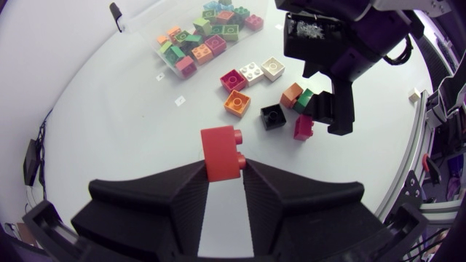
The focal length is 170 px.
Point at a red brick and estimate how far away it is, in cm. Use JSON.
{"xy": [221, 152], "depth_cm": 9.1}
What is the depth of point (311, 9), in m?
0.082
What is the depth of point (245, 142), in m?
0.256
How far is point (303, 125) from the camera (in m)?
0.220
